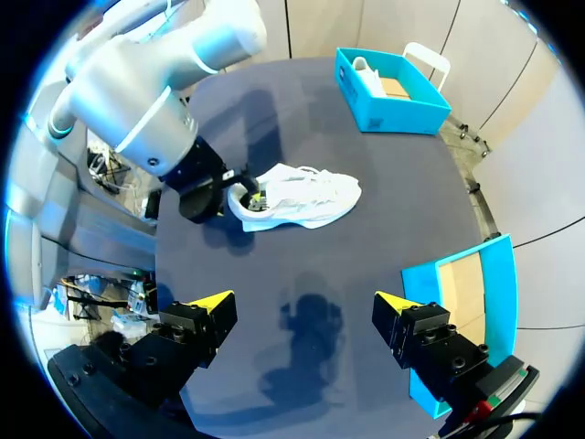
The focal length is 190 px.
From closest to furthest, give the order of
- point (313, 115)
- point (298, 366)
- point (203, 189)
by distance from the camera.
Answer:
point (203, 189) < point (298, 366) < point (313, 115)

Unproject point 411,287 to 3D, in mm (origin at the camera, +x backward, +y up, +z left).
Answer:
(-355, -135, -229)

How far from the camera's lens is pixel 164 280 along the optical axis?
0.406 meters

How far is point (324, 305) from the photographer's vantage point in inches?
15.33

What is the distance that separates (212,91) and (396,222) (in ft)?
2.886

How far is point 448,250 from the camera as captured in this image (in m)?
0.412

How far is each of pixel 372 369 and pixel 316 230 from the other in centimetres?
36.3

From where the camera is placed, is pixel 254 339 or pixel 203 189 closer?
pixel 203 189

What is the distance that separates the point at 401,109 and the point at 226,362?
0.805 m

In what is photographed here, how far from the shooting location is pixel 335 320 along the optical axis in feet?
1.244

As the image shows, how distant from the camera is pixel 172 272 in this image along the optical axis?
413mm

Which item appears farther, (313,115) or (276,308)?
(313,115)

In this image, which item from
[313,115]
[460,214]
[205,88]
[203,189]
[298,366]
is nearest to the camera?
[203,189]

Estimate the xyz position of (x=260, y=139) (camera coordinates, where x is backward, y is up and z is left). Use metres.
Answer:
(-0.520, 0.253, 0.135)

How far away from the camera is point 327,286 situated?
1.316 feet

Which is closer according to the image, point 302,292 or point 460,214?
point 302,292

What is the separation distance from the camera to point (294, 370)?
0.345m

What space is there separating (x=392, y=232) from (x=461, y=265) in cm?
24.2

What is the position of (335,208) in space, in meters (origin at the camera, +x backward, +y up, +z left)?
(-0.405, 0.034, -0.064)

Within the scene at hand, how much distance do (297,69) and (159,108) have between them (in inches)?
30.29

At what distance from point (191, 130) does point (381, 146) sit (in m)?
0.498

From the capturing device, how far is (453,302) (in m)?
0.369

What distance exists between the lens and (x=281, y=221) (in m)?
0.422
